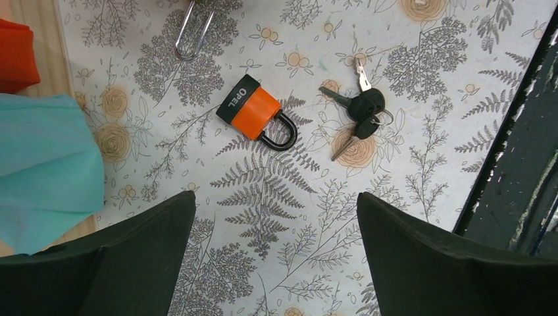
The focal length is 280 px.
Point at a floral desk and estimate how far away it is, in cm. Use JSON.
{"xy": [421, 59], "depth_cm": 25.6}
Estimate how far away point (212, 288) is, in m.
0.28
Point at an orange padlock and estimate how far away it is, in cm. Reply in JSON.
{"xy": [256, 114], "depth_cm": 24.8}
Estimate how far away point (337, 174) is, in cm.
26.5
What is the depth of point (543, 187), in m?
0.25
